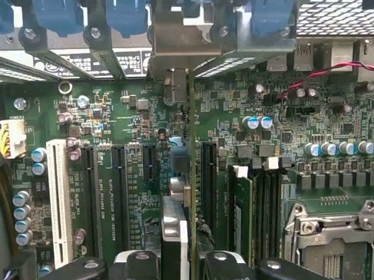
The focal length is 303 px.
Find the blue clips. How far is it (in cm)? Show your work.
Pixel: (124, 9)
Opposite edges: (106, 12), (147, 12)
Apparent size = 147 − 106 = 41 px
True size ≈ 1.2 cm
Depth = focal length × true size / apparent size = 303 × 1.2 / 41 = 8.9 cm
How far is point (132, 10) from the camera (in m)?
0.09
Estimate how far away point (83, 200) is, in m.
0.22
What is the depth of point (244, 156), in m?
0.21
